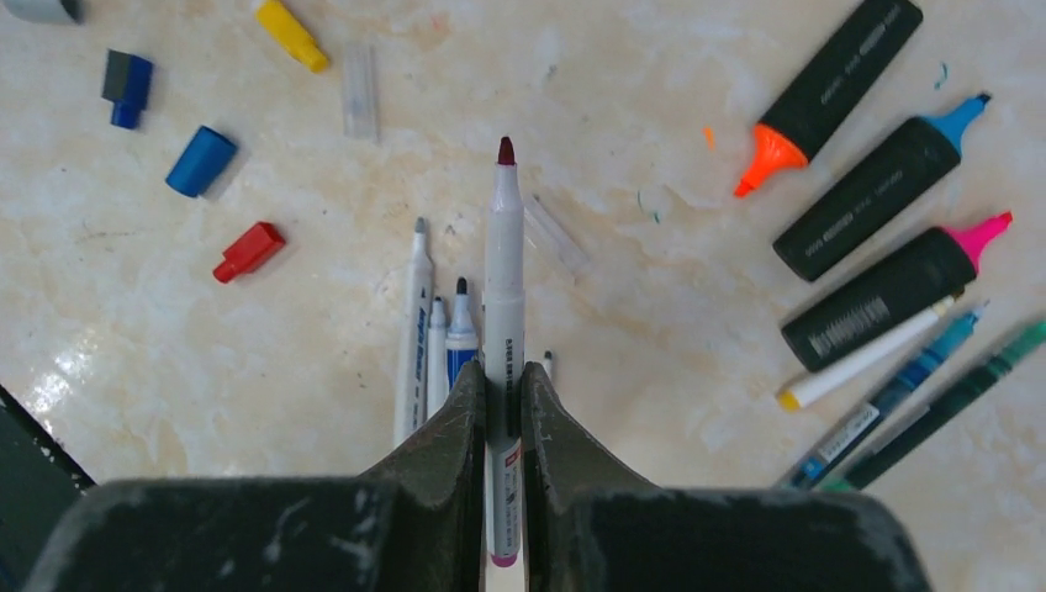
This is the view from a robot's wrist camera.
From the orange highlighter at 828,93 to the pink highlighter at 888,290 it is 8.4 cm.
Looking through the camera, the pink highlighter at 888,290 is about 21.6 cm away.
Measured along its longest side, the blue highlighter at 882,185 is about 10.0 cm.
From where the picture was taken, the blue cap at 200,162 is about 23.9 cm away.
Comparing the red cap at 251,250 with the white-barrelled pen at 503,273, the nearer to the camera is the white-barrelled pen.
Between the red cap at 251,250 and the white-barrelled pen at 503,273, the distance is 17.6 cm.
